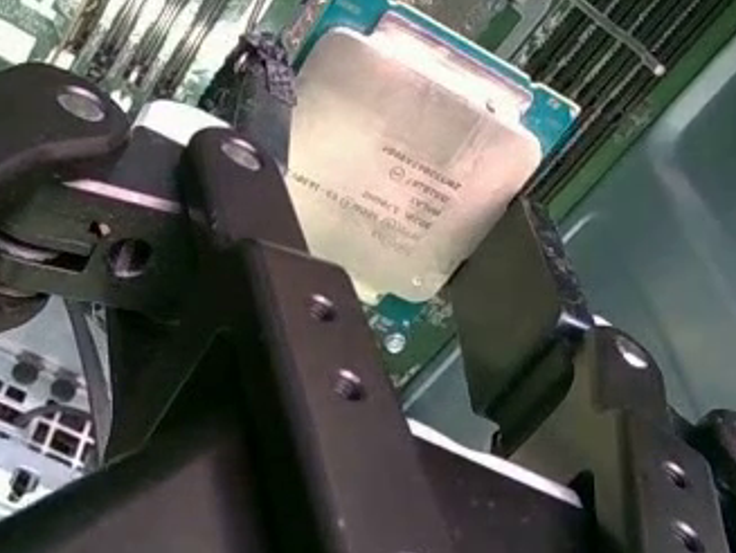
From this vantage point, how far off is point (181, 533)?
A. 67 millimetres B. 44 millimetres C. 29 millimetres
A.
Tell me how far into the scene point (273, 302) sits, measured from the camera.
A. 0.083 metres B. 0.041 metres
A.
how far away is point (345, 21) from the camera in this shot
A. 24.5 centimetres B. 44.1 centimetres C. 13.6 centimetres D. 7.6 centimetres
C.
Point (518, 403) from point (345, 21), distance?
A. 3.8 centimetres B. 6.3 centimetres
B.
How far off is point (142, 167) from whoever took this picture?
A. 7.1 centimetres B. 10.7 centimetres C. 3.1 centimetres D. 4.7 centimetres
B.
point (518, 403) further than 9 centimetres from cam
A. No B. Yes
B.
